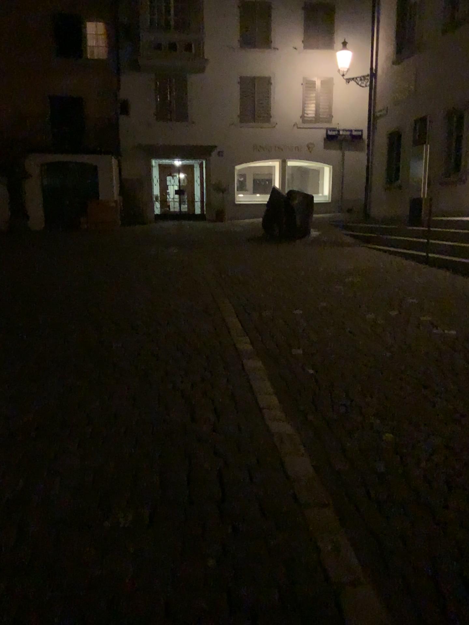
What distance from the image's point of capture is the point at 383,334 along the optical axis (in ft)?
14.7

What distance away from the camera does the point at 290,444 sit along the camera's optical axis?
270cm

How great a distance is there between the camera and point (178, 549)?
6.34ft

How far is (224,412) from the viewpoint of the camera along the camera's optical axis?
3080 mm

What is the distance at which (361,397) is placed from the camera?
3.27 metres

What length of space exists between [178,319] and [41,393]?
1897 mm

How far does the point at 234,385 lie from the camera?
11.4 ft

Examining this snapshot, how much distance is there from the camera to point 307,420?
9.83ft

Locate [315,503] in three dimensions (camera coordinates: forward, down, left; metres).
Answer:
(2.24, 0.85, -0.35)

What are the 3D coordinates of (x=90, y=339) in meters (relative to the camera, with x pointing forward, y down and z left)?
(4.38, 0.29, 1.21)

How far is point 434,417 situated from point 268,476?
1.15 m

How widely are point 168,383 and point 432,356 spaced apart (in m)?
2.01

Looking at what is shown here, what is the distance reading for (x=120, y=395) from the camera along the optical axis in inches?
129

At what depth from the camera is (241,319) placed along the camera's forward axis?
196 inches

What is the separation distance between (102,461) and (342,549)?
118cm

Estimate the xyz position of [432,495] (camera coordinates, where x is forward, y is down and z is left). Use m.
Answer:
(2.27, 0.83, -0.87)
